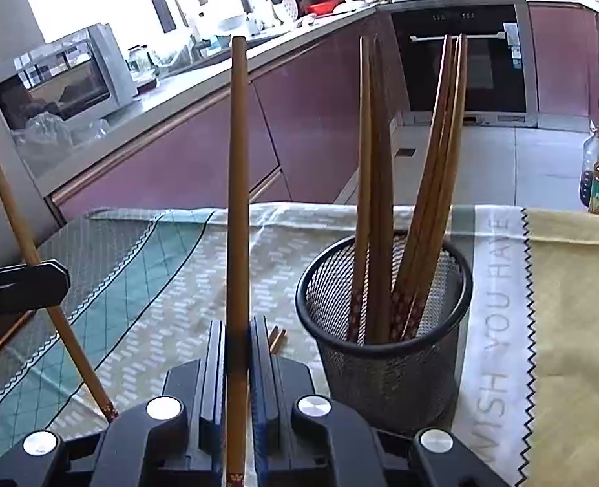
Prompt: Tell me how far it is between the spot at pixel 428,101 and the spot at pixel 276,224. (in m)
Response: 2.19 meters.

Prompt: i need the depth for the spot at pixel 471,149
(in m)
Response: 1.99 meters.

Prompt: depth of the spot at pixel 276,224
(in m)
Response: 0.42 meters.

Prompt: How far is the spot at pixel 550,191 from where the picture was taken in m?
Response: 1.52 meters.

Prompt: Give the depth of the spot at pixel 248,361 relative to the camera. (in m)
Response: 0.11 meters.

Prompt: Measure the straight-line distance from the spot at pixel 87,350 to the spot at pixel 471,149. (in m)
Response: 2.11 meters.

